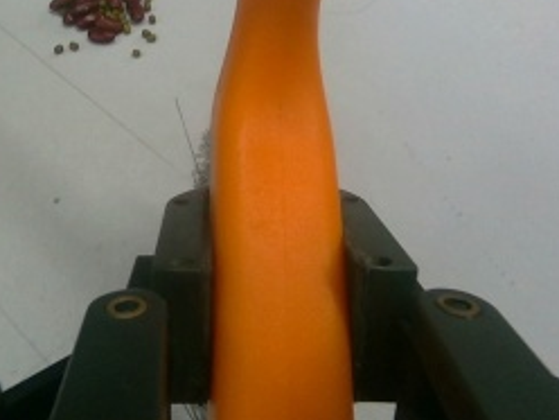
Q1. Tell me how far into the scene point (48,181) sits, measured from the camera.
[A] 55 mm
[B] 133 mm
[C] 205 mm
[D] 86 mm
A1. [C] 205 mm

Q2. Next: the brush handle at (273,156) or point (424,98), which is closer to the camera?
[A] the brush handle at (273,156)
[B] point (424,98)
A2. [A] the brush handle at (273,156)

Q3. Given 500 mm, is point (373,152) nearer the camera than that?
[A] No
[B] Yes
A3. [B] Yes

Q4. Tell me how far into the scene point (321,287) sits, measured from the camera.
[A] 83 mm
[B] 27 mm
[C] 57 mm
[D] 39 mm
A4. [A] 83 mm

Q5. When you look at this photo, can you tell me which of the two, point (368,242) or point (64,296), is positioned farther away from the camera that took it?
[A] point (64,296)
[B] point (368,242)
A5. [A] point (64,296)

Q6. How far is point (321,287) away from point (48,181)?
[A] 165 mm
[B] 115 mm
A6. [A] 165 mm

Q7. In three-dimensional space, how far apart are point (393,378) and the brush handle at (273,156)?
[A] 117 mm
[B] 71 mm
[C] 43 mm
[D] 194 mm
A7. [C] 43 mm

